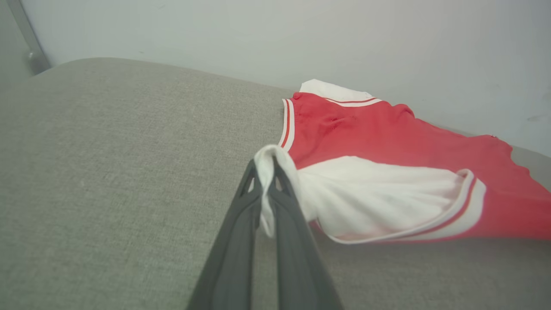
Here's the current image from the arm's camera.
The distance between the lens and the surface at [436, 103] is 57.2 cm.
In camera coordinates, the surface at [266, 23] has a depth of 46.7 cm.
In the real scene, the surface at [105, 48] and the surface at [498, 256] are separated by 82.2 cm, point to point.
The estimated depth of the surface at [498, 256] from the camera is 19.4 cm.
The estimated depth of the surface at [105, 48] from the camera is 52.9 cm.
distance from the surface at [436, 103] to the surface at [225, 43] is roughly 58.2 cm
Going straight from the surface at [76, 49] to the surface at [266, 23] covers 51.2 cm.
